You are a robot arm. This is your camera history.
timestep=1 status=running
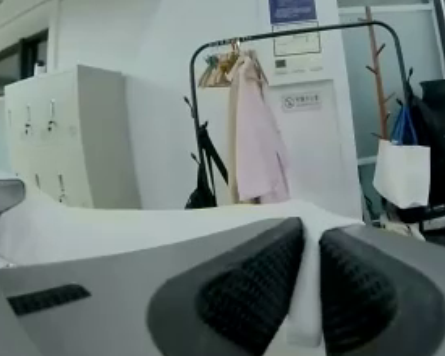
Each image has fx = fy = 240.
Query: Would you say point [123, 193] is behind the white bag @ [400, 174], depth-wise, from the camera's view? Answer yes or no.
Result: Yes.
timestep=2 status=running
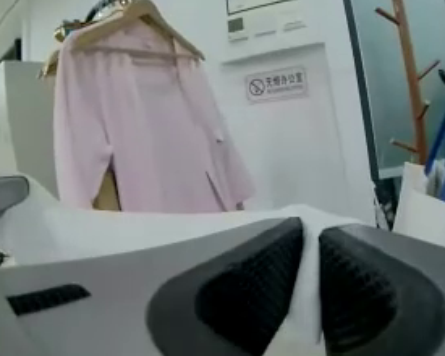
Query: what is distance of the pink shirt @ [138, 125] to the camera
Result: Somewhere near 0.58 m.
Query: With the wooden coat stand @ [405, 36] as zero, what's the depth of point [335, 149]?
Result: About 0.37 m.
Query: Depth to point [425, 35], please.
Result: 0.74 m from the camera.
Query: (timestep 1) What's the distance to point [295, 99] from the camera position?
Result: Somewhere near 1.45 m.
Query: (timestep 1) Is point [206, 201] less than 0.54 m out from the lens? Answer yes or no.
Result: No.
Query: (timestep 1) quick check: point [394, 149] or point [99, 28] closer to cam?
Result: Point [394, 149] is nearer.
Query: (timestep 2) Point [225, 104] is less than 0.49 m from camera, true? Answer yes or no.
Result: No.
